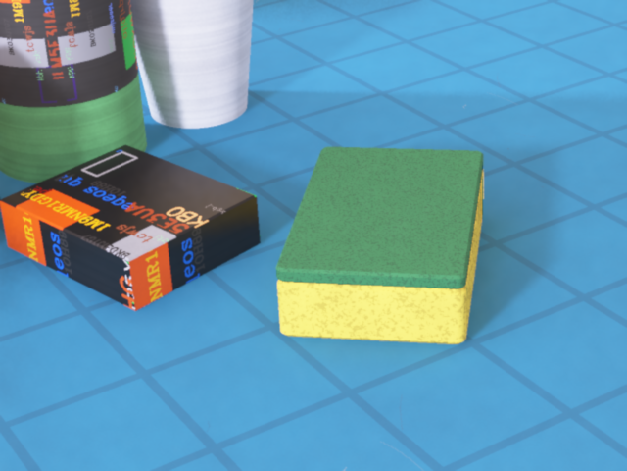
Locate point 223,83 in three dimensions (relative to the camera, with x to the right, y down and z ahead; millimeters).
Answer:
(-46, -77, 704)

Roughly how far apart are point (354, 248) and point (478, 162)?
90mm

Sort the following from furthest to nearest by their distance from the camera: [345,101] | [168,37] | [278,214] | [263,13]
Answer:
[263,13] > [345,101] > [168,37] > [278,214]

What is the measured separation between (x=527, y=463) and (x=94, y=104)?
0.965ft

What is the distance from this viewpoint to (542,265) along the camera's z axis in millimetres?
571

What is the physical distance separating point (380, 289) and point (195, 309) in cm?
8.3

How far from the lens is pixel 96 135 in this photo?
2.154 feet

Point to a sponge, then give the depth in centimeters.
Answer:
[384,246], 52.8 centimeters

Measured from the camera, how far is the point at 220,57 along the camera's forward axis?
695 millimetres

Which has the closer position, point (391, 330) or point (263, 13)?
point (391, 330)

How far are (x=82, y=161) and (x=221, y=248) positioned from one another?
114 mm

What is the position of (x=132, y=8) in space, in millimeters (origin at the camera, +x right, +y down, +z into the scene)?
(-90, -113, 686)

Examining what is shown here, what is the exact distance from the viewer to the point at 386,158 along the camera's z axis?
0.597 m

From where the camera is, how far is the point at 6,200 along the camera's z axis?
594mm

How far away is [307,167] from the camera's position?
0.665 m

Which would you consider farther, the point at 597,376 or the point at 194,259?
the point at 194,259

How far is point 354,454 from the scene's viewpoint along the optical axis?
0.466 meters

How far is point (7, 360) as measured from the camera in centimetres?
52.8
